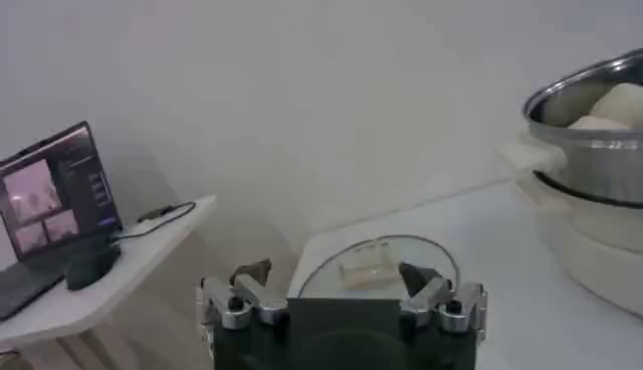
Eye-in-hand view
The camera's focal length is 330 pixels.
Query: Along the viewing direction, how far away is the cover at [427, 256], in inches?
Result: 23.0 in
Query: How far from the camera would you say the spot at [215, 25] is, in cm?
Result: 69.0 cm
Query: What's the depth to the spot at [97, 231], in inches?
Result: 29.1 in
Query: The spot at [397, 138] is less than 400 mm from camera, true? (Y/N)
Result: N
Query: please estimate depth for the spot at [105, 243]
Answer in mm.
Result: 652 mm
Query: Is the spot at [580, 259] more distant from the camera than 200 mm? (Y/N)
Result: Y
